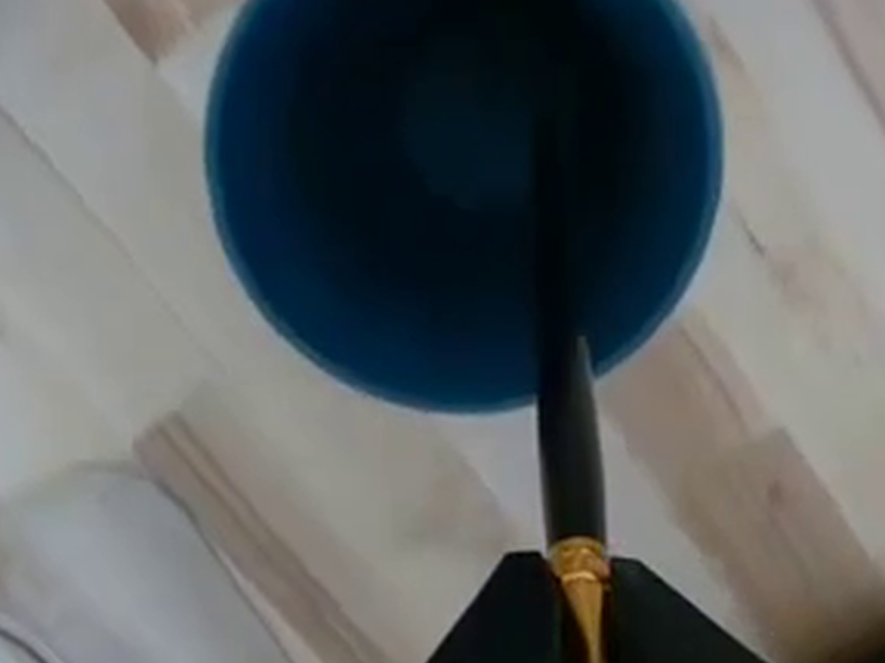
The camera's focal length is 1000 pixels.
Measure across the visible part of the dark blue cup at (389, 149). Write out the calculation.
Physical size ≈ 8.4 cm
Opposite edges: (208, 149), (720, 149)
Size in the image = 720 - 208 = 512 px
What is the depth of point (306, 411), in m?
0.316
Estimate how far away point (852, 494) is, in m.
0.318
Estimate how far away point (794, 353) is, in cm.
30.2
